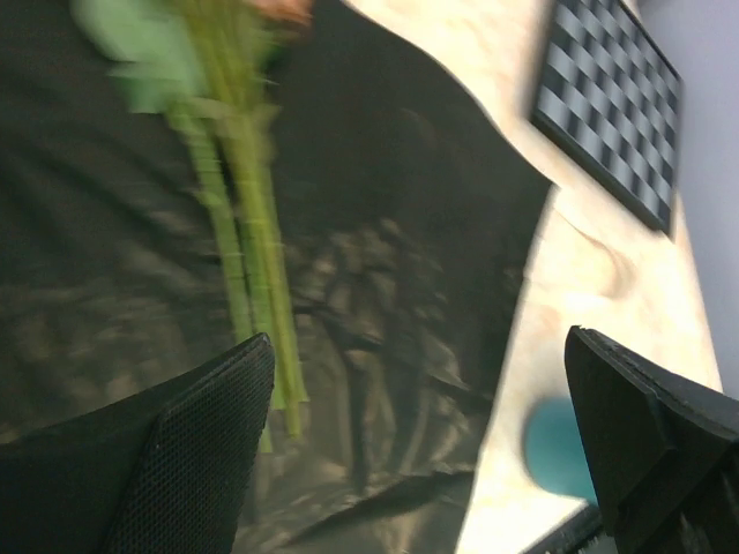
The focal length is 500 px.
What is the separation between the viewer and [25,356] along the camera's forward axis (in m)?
0.28

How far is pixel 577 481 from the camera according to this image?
44.4 cm

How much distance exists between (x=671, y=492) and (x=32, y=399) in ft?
1.00

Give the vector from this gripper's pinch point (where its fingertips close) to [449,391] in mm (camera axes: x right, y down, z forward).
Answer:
(56, 85, 301)

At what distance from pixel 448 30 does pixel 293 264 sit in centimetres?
31.9

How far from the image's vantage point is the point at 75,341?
29.9 centimetres

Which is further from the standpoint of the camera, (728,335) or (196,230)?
(728,335)

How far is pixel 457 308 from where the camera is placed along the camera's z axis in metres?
0.47

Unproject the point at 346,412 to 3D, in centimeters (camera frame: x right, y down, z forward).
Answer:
(-1.7, 10.6, 39.5)

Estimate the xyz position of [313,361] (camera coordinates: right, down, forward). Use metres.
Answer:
(-0.041, 0.065, 0.388)

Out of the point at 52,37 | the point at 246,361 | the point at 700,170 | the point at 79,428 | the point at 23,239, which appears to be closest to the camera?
the point at 79,428

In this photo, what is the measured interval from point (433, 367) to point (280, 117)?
24.6 centimetres

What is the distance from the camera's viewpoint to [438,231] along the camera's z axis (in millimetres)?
465

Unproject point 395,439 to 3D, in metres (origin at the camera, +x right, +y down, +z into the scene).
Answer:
(0.022, 0.134, 0.413)

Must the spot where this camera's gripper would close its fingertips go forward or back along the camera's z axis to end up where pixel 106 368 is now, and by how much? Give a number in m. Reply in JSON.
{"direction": "forward", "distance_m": 0.160}

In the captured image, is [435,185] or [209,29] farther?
[435,185]

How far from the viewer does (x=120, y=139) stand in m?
0.34

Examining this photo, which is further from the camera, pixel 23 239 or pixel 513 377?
pixel 513 377

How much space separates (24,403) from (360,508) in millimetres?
233

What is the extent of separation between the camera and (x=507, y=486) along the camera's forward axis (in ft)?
1.54

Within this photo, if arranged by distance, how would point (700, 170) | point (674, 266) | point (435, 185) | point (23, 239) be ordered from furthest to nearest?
point (700, 170)
point (674, 266)
point (435, 185)
point (23, 239)

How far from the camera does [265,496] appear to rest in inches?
13.88

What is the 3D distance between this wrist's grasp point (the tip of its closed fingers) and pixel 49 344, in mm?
237

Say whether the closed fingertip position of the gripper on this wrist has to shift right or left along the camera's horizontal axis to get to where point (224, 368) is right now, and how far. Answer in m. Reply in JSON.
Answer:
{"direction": "left", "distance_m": 0.049}

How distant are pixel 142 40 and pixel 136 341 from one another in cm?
19.3

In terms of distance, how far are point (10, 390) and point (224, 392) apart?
224 mm

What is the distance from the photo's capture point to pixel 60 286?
29.9 centimetres
